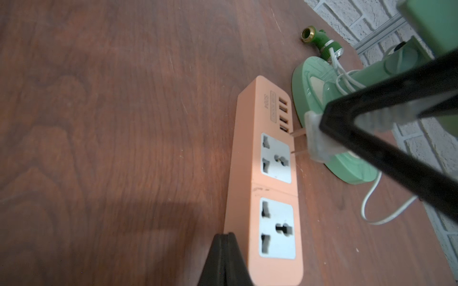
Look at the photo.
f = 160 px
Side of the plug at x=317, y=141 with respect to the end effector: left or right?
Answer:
Right.
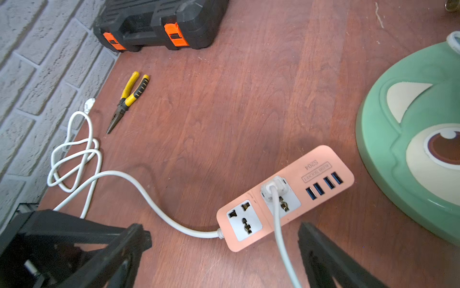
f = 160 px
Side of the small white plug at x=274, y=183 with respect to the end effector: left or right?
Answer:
Right.
